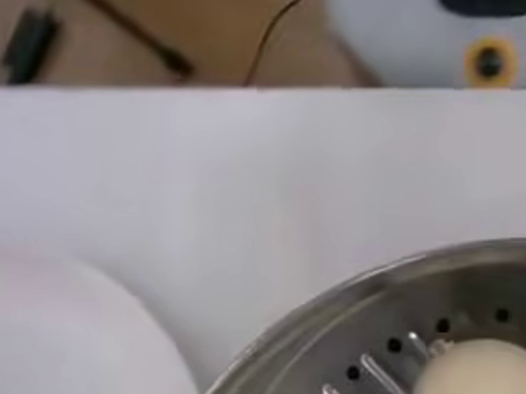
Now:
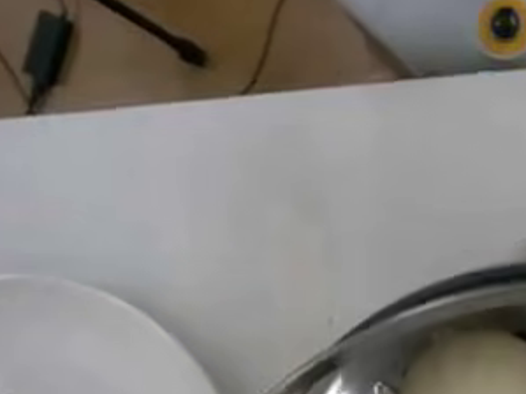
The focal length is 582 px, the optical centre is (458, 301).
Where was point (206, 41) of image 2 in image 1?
[194, 52]
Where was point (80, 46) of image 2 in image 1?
[63, 46]
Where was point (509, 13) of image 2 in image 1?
[493, 53]
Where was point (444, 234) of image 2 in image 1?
[427, 235]
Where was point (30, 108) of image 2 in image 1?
hidden
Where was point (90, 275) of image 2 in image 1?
[71, 247]
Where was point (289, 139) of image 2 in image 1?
[286, 132]
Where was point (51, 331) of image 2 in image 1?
[23, 300]
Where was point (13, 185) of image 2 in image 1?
[2, 152]
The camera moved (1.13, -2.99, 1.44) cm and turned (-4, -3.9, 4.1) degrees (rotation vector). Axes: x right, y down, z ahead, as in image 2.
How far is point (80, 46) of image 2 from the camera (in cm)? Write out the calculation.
Match in image 1: (63, 46)
Lens distortion: too large to triangulate
Estimated depth ≈ 125.6 cm
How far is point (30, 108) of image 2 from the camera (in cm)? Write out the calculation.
Match in image 1: hidden, so can't triangulate
Estimated depth ≈ 126.9 cm
